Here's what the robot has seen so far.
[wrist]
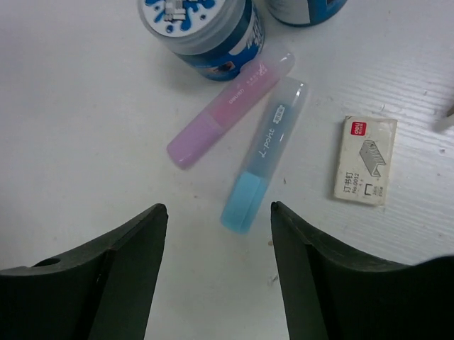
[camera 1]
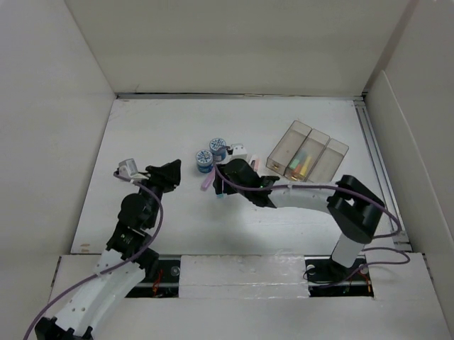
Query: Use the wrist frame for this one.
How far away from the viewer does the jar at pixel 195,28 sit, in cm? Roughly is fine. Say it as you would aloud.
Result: Sixteen centimetres
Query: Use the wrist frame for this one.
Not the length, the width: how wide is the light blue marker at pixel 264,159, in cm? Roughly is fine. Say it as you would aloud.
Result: Two centimetres
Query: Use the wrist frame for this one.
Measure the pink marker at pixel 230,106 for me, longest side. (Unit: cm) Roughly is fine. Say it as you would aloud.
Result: Twelve centimetres
